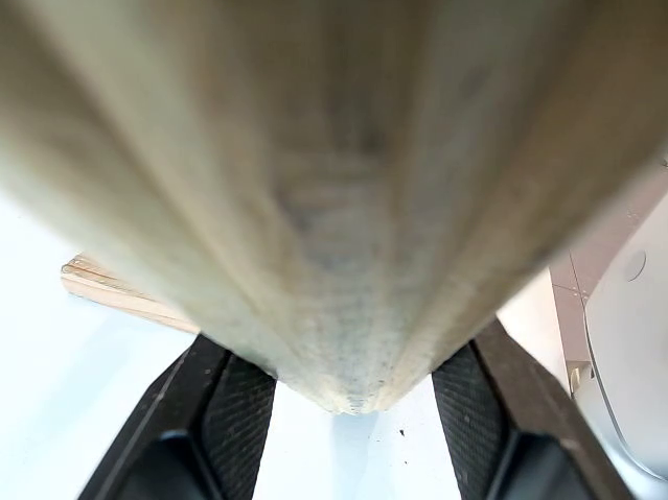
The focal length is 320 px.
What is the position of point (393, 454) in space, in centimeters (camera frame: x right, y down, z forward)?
(3.8, 13.1, 19.5)

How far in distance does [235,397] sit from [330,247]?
4.1 centimetres

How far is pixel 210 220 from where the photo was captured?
0.144 ft

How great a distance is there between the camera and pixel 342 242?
45mm

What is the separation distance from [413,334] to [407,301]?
0.012 metres

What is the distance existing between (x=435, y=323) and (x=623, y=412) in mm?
199

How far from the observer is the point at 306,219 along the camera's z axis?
0.042m

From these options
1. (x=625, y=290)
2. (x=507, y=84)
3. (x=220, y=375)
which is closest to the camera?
(x=507, y=84)

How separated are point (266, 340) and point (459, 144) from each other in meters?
0.049

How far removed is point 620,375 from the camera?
0.579 feet

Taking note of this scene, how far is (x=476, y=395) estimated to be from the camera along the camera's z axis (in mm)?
61

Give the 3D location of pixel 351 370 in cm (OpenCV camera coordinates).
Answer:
(0.4, 2.8, 7.1)

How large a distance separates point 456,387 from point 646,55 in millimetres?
63

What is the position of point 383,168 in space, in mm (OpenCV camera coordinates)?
(6, -10, 38)

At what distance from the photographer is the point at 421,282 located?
0.051m

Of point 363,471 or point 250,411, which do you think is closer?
point 250,411

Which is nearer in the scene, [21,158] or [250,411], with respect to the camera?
[21,158]

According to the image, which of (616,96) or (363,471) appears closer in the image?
(616,96)

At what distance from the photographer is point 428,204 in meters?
0.041

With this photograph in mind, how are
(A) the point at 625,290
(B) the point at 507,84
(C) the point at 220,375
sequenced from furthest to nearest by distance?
(A) the point at 625,290 > (C) the point at 220,375 > (B) the point at 507,84

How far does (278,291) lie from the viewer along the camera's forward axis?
5.3cm

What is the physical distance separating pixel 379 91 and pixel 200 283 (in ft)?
0.131

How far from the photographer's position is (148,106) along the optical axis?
0.036m
